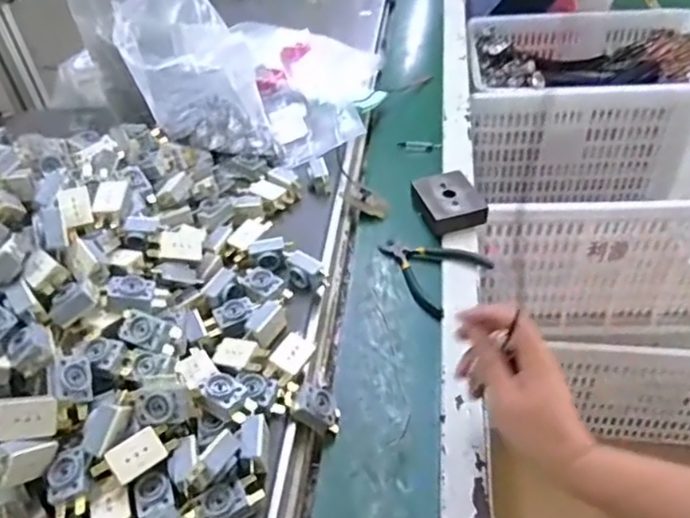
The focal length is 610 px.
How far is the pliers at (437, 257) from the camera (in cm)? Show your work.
Edge pixels: (378, 246), (443, 312)
Physical size parallel to the image plane ~ 10.0 cm
Apparent size = sqrt((443 - 378)**2 + (312 - 246)**2) = 93 px
Depth = focal length * physical size / apparent size = 610 * 10.0 / 93 = 65.6 cm
